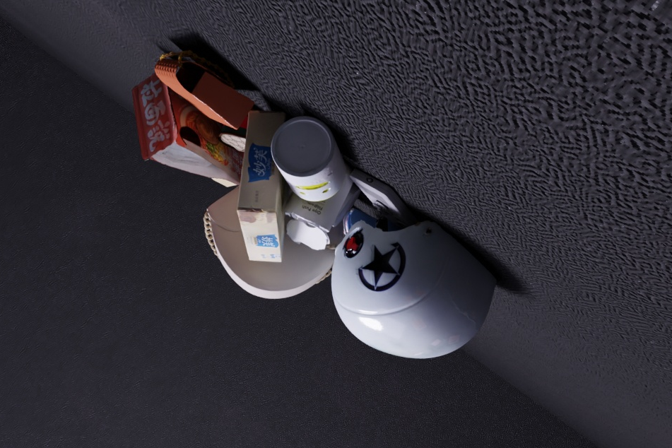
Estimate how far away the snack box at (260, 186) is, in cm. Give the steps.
Opposite edges: (261, 111), (260, 261)
Physical size: about 22.2 cm
Size in pixels = sqrt((261 - 260)^2 + (261 - 111)^2) = 150 px
Focal length: about 650 px
Depth = focal length * physical size / size in pixels = 650 * 22.2 / 150 = 96.2 cm
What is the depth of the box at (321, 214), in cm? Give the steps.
Opposite edges: (347, 167), (306, 245)
Physical size: about 13.2 cm
Size in pixels = sqrt((347 - 306)^2 + (245 - 167)^2) = 88 px
Depth = focal length * physical size / size in pixels = 650 * 13.2 / 88 = 97.5 cm
